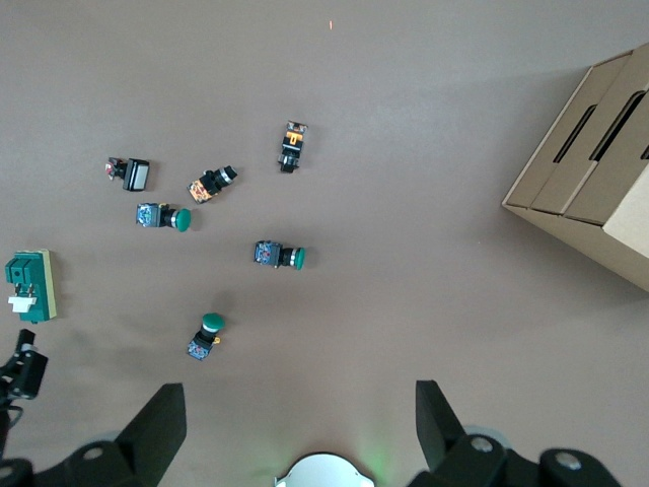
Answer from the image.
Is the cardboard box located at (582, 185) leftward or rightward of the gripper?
Right.
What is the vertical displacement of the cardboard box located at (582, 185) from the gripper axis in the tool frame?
0.096 meters up.
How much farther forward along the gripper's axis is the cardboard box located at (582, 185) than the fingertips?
0.305 meters.
